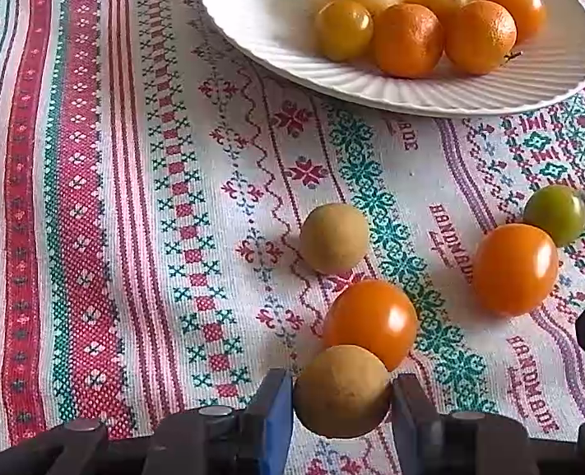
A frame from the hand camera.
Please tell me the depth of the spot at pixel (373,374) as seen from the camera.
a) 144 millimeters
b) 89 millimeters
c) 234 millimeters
a
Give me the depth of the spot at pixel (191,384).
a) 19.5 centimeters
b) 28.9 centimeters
a
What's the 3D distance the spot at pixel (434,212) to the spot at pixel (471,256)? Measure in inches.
1.0 inches
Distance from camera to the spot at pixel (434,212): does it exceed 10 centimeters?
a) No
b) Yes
b
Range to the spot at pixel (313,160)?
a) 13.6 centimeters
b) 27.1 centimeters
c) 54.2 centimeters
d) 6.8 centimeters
b
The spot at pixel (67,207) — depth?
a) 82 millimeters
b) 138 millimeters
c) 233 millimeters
c
